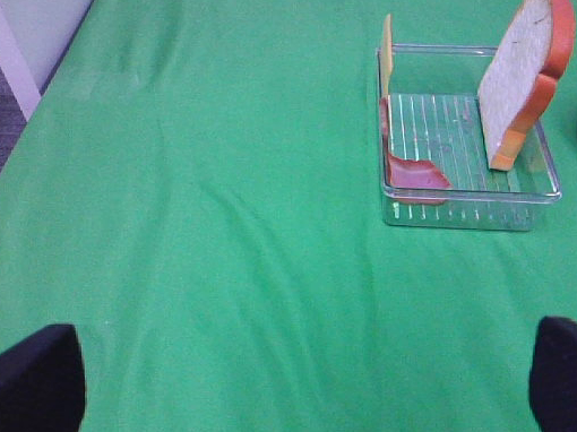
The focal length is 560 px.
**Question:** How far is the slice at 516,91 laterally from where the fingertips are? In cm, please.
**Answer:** Right by 17.7 centimeters

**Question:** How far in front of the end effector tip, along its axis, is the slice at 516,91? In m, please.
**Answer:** 0.361 meters

